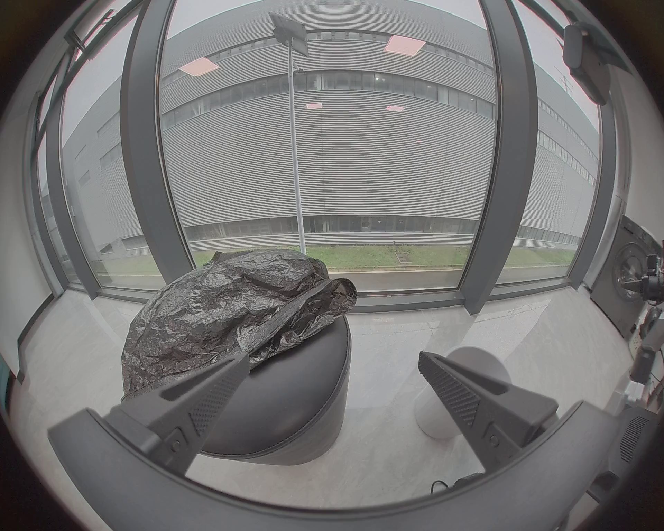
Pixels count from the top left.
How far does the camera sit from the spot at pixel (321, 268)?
The distance between the lens and the spot at pixel (321, 268) is 26.2 cm.
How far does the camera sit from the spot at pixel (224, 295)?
The distance between the lens and the spot at pixel (224, 295) is 22.0 cm.
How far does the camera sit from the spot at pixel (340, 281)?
The distance between the lens and the spot at pixel (340, 281) is 23.3 cm.
